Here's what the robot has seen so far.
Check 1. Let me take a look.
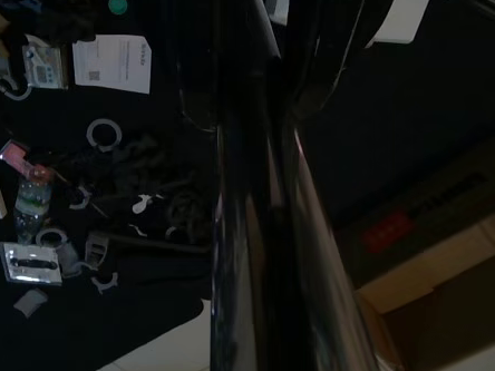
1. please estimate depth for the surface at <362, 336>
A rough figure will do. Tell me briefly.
Looks like 7 centimeters.
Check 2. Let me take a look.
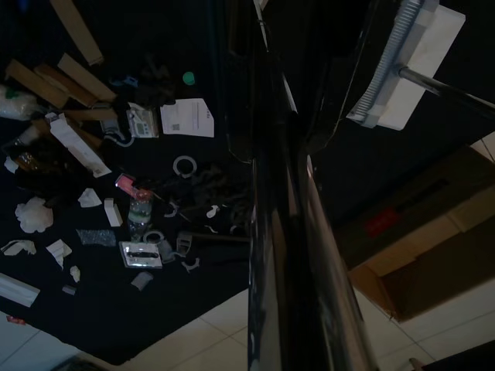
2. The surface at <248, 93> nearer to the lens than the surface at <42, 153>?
Yes
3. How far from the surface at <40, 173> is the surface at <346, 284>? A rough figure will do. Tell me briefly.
Roughly 87 centimeters.
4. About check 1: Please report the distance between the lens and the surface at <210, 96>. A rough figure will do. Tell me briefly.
About 9 centimeters from the camera.
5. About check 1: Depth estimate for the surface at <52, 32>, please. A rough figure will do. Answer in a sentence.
I'd say 66 centimeters.
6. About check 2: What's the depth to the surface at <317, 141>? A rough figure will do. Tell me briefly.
9 centimeters from the camera.
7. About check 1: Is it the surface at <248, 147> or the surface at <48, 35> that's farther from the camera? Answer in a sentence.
The more distant is the surface at <48, 35>.
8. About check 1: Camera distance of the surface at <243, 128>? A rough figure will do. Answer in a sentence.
It's roughly 8 centimeters from the lens.
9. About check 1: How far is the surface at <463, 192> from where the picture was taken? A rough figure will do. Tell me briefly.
About 80 centimeters from the camera.
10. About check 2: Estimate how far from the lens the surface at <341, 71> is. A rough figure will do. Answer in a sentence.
That's 8 centimeters.
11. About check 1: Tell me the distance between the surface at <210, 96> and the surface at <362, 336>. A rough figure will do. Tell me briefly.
About 5 centimeters, straight-line.
